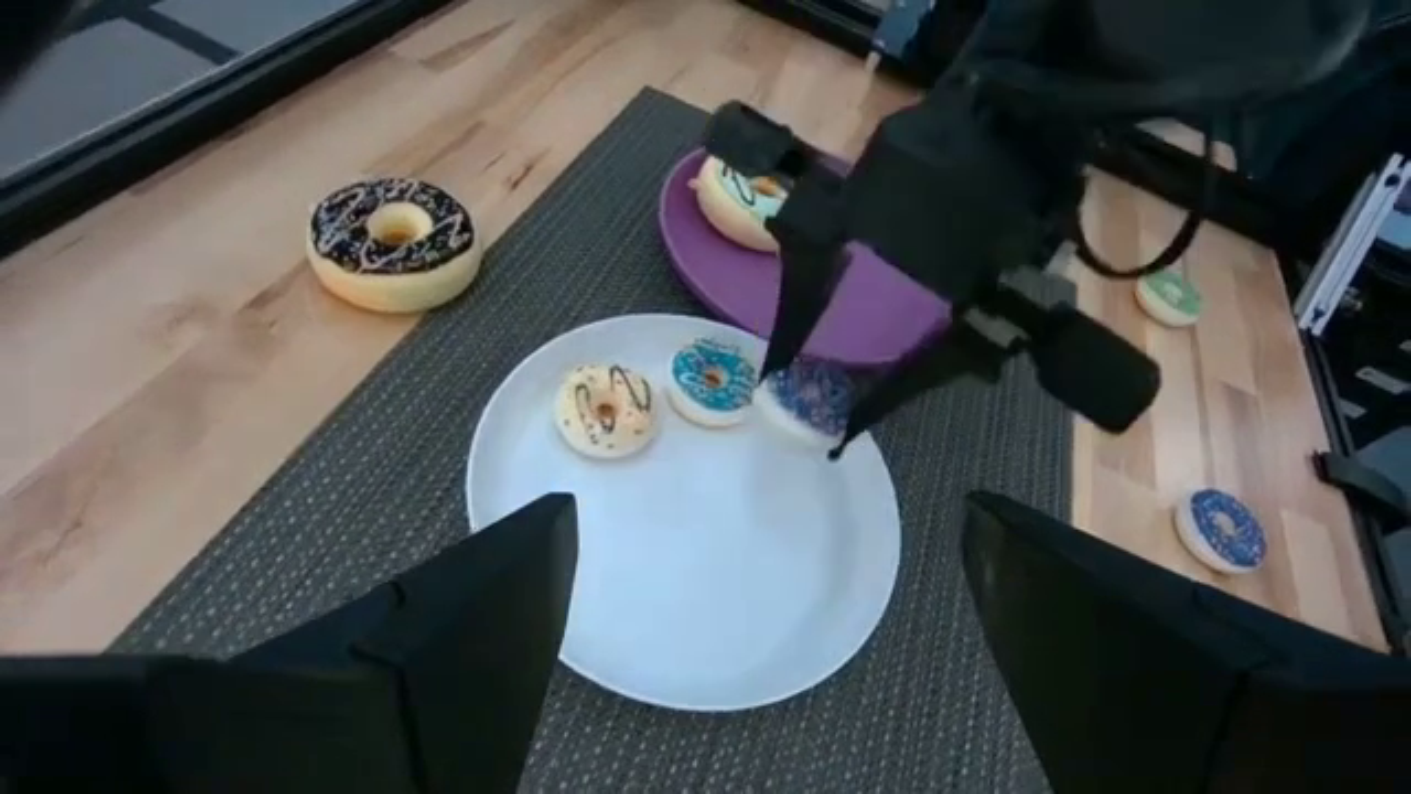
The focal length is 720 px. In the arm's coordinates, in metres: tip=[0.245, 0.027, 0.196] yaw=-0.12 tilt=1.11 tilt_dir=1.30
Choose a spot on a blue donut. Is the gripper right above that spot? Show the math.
Blue donut: at (713, 371)
Spot straight below the gripper: below the image
Error right in the image ~ 0.038 m
Error up in the image ~ 0.197 m
Image right, in the arm's axes = (cos(yaw), sin(yaw)) = (cos(-0.12), sin(-0.12)) = (0.993, -0.120)
Image up, in the arm's axes = (-sin(yaw), cos(yaw)) = (0.120, 0.993)
Move = error right * image right + error up * image up = 0.038 * (0.993, -0.120) + 0.197 * (0.120, 0.993) = (0.061, 0.191) m
Target = tip + move = (0.245, 0.027) + (0.061, 0.191) = (0.306, 0.218) m
Distance to move = sqrt(0.061**2 + 0.191**2) = 0.201 m
Lined up (within 0.02 m)? 0.201 >= 0.02, so no
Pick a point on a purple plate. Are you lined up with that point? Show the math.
Purple plate: at (885, 312)
Spot straight below the gripper: below the image
Error right in the image ~ 0.151 m
Error up in the image ~ 0.284 m
Image right, in the arm's axes = (cos(yaw), sin(yaw)) = (cos(-0.12), sin(-0.12)) = (0.993, -0.120)
Image up, in the arm's axes = (-sin(yaw), cos(yaw)) = (0.120, 0.993)
Move = error right * image right + error up * image up = 0.151 * (0.993, -0.120) + 0.284 * (0.120, 0.993) = (0.184, 0.264) m
Target = tip + move = (0.245, 0.027) + (0.184, 0.264) = (0.429, 0.291) m
Distance to move = sqrt(0.184**2 + 0.264**2) = 0.322 m
Lined up (within 0.02 m)? 0.322 >= 0.02, so no
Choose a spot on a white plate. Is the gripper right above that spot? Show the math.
White plate: at (737, 530)
Spot straight below the gripper: below the image
Error right in the image ~ 0.056 m
Error up in the image ~ 0.121 m
Image right, in the arm's axes = (cos(yaw), sin(yaw)) = (cos(-0.12), sin(-0.12)) = (0.993, -0.120)
Image up, in the arm's axes = (-sin(yaw), cos(yaw)) = (0.120, 0.993)
Move = error right * image right + error up * image up = 0.056 * (0.993, -0.120) + 0.121 * (0.120, 0.993) = (0.070, 0.113) m
Target = tip + move = (0.245, 0.027) + (0.070, 0.113) = (0.315, 0.140) m
Distance to move = sqrt(0.070**2 + 0.113**2) = 0.133 m
Lined up (within 0.02 m)? 0.133 >= 0.02, so no
